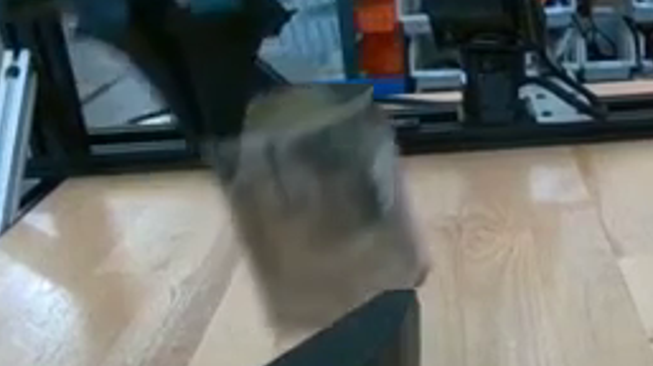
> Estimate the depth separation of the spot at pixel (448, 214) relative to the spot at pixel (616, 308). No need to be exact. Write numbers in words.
fifteen centimetres
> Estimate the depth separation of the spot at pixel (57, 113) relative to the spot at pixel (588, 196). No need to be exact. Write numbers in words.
sixteen centimetres
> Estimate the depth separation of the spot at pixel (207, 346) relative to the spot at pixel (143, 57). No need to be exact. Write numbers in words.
eleven centimetres
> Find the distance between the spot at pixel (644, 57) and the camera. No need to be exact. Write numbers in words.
two hundred thirteen centimetres
